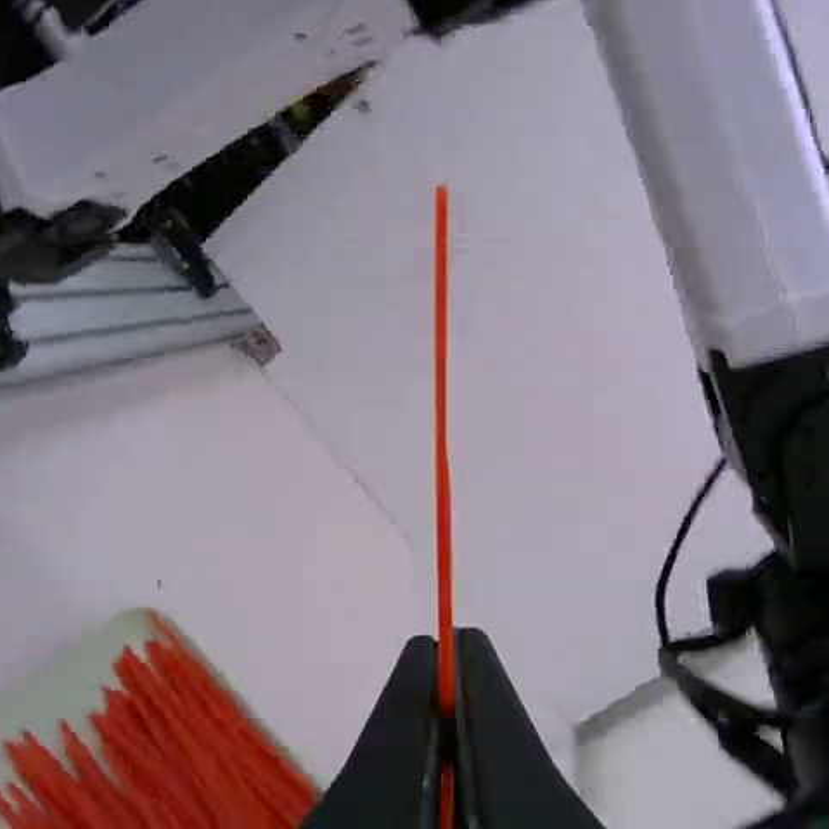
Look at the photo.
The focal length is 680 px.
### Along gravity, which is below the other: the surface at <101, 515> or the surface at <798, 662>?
surface at <101, 515>

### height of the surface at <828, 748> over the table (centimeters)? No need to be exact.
32

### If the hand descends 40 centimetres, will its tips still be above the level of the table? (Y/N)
N

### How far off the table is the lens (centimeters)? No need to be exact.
34

